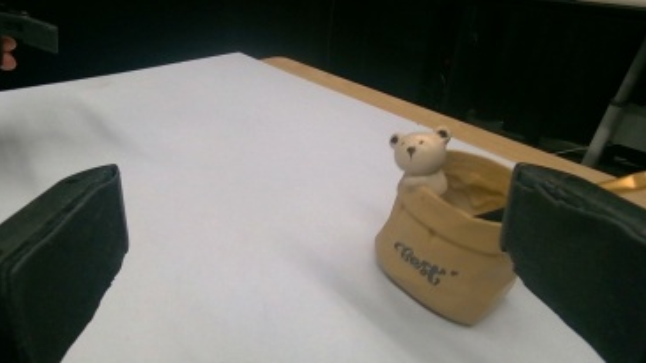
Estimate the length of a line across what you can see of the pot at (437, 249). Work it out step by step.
Actual span: about 11.3 cm
Edge pixels: (438, 126), (447, 317)
Span in the image = sqrt((447 - 438)^2 + (317 - 126)^2) = 191 px
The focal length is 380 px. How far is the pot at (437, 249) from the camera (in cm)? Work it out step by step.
Distance = focal length * actual span / span in the image = 380 * 11.3 / 191 = 22.5 cm
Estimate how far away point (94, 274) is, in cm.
7.4
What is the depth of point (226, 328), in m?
0.22
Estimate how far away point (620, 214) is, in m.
0.06
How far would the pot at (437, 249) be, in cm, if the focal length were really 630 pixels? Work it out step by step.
Distance = focal length * actual span / span in the image = 630 * 11.3 / 191 = 37.3 cm
